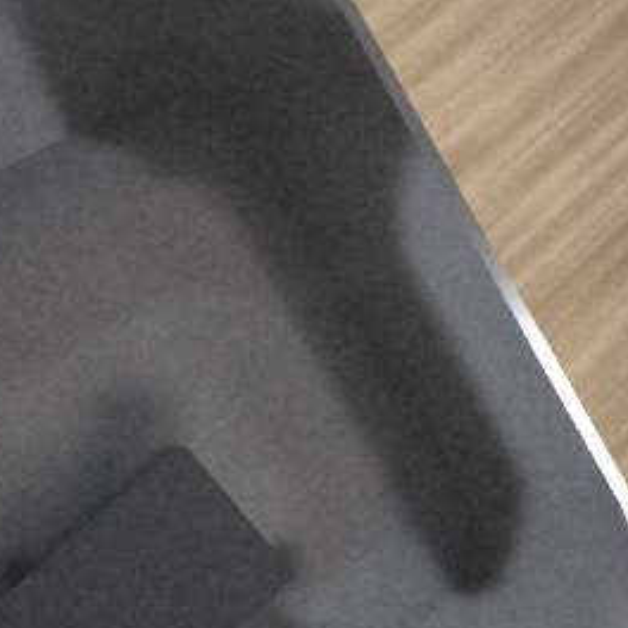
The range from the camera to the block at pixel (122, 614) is 12.4 cm.
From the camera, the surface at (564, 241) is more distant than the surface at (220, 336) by 4.0 cm.
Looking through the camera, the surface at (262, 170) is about 18.1 cm away.
